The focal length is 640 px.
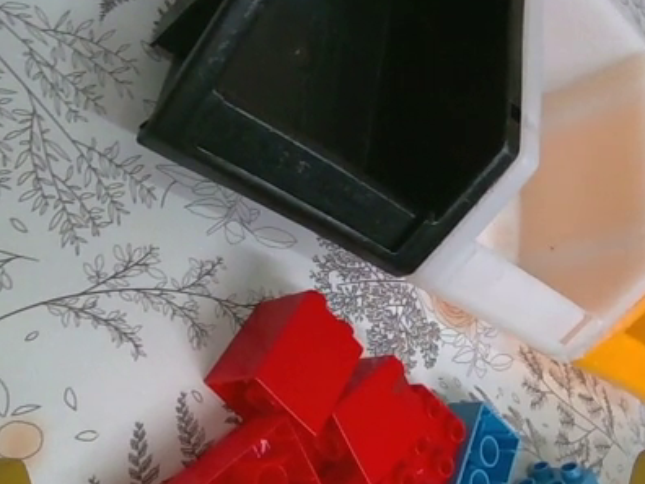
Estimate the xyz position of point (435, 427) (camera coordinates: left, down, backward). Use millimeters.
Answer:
(-46, 76, -260)

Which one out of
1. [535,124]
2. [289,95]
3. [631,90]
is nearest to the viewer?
[535,124]

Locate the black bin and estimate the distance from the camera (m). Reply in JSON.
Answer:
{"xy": [346, 54], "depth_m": 0.303}

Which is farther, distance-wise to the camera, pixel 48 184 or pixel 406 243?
pixel 406 243

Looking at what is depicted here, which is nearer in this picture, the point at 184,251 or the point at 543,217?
the point at 184,251

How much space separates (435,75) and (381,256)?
91mm

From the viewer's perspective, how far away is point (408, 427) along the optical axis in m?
0.234

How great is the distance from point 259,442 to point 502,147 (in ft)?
0.441

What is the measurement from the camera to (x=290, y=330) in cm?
21.0

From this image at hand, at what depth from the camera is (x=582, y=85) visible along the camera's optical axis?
0.367 m

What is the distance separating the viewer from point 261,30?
27.2 cm

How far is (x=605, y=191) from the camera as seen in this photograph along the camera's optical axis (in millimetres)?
333

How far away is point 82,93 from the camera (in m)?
0.215

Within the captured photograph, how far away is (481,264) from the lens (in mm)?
265

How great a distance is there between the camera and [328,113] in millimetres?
286

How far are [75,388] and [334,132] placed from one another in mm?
155

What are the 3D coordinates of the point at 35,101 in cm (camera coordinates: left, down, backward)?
(9.3, -4.5, -20.4)

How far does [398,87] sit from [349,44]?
0.032 meters
